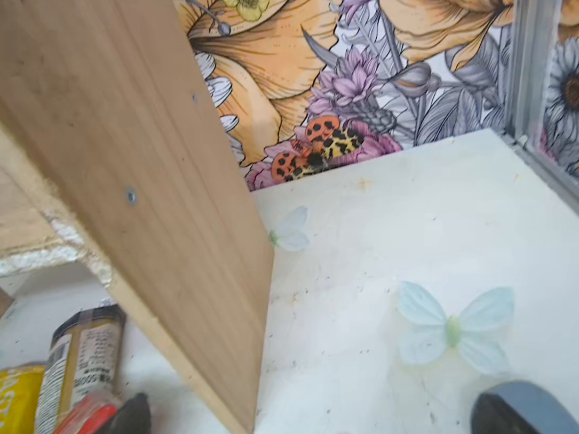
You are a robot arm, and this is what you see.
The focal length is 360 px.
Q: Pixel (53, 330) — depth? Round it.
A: 0.47m.
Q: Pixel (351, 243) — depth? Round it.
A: 0.42m.
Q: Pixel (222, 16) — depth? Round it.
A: 0.45m.
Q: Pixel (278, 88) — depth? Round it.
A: 0.50m.
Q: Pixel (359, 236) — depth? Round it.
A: 0.43m.
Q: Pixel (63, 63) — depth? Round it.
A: 0.17m.
